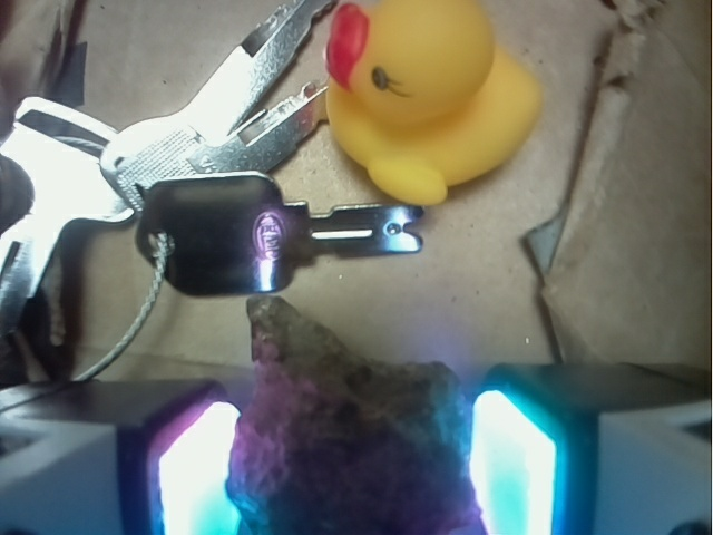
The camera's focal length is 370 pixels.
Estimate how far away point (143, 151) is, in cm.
6.7
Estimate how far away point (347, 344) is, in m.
0.068
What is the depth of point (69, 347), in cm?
7.3
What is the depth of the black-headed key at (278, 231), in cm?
6.6
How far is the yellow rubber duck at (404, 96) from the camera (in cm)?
5.1
